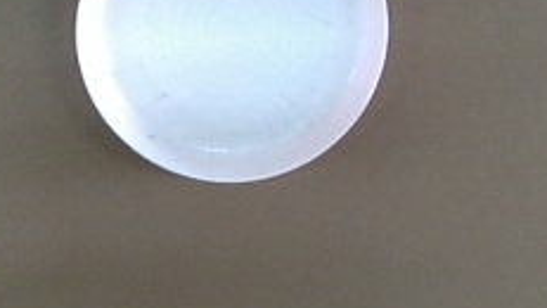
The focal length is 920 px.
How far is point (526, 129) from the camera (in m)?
0.582
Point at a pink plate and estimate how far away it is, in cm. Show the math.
Location: (233, 29)
Opposite edges: (76, 12), (387, 47)
Span in the image = sqrt((387 - 76)^2 + (47 - 12)^2) = 313 px
Physical span ≈ 18.5 cm
Distance = focal length * physical span / span in the image = 920 * 18.5 / 313 = 54.4 cm
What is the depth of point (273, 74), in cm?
56.7
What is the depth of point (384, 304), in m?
0.610
